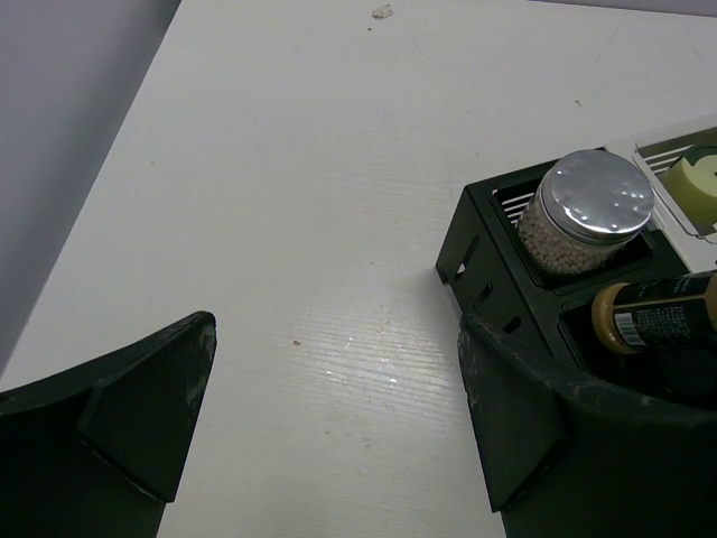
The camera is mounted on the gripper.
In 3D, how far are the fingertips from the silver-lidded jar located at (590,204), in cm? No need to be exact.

17 centimeters

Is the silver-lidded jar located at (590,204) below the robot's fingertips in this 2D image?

no

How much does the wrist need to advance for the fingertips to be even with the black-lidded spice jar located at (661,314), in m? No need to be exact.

0.04 meters

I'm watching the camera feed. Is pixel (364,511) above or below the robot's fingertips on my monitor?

below

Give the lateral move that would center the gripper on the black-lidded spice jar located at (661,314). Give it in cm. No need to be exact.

right by 16 centimeters

